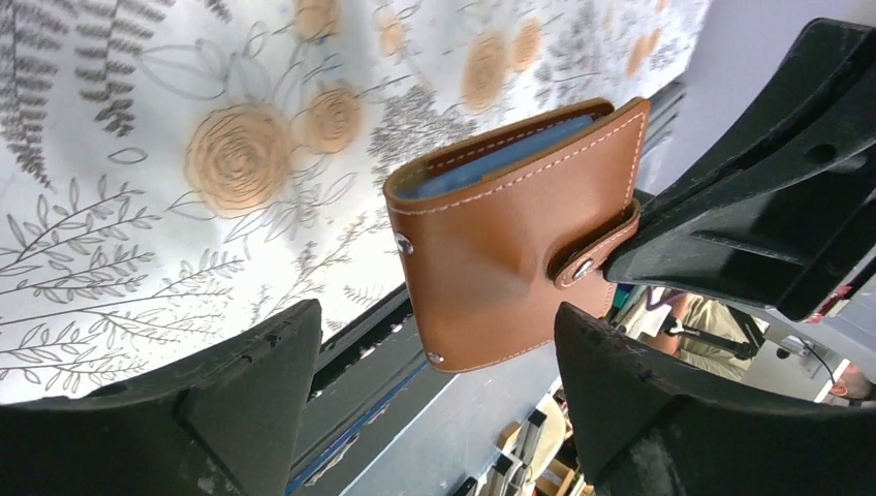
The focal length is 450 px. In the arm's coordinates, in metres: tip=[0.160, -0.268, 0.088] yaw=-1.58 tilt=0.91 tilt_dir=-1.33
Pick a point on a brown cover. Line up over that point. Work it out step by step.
Brown cover: at (506, 235)
Going straight down, the gripper lands at: (433, 308)
Gap right in the image ~ 0.015 m
Gap up in the image ~ 0.030 m
Image right, in the arm's axes = (cos(yaw), sin(yaw)) = (cos(-1.58), sin(-1.58)) = (-0.009, -1.000)
Image up, in the arm's axes = (-sin(yaw), cos(yaw)) = (1.000, -0.009)
Move = gap right * image right + gap up * image up = 0.015 * (-0.009, -1.000) + 0.030 * (1.000, -0.009) = (0.030, -0.015) m
Target = tip + move = (0.160, -0.268) + (0.030, -0.015) = (0.190, -0.283) m
Distance to move = sqrt(0.030**2 + (-0.015)**2) = 0.034 m
Already lined up (within 0.02 m)? 0.034 >= 0.02, so no
